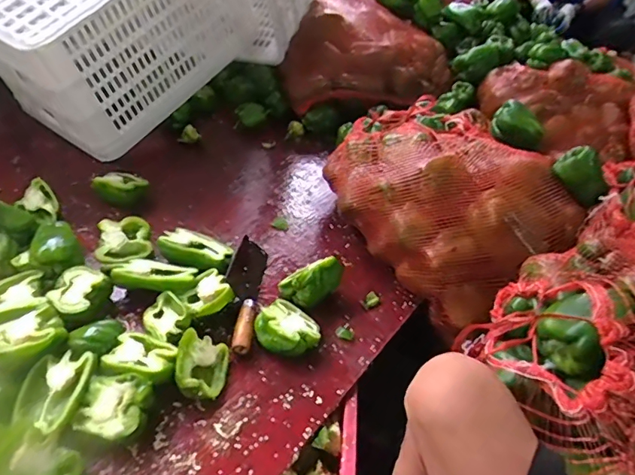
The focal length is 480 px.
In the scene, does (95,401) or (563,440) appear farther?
(95,401)

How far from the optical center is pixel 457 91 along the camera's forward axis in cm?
126.9

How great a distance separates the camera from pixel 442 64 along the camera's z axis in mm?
1241

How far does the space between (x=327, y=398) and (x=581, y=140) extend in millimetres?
959

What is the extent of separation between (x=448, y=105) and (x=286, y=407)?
2.984 feet

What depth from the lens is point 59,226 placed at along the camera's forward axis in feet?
2.577

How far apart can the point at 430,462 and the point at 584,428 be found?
0.499ft

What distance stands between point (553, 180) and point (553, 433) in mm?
456

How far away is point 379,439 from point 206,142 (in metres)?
0.717

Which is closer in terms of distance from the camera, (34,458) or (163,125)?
(34,458)

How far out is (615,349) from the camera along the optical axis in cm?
48.6

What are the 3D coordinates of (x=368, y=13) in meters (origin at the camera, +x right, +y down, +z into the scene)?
(0.129, -0.572, 1.229)

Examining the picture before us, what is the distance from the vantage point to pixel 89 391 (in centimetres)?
59.3

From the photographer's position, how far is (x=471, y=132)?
2.898 ft

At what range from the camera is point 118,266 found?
0.745 meters

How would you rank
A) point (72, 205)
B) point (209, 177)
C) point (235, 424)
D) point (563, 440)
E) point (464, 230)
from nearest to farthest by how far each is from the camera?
point (563, 440)
point (235, 424)
point (464, 230)
point (72, 205)
point (209, 177)

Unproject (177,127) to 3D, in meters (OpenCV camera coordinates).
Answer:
(-0.319, -0.252, 1.102)

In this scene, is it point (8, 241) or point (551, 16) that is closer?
point (8, 241)

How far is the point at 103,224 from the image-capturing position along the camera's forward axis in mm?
791

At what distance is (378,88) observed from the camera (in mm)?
1176

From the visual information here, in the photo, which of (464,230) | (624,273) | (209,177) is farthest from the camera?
(209,177)

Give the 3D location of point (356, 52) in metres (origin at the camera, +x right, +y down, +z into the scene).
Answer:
(0.098, -0.460, 1.197)

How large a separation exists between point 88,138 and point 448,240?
0.732 m
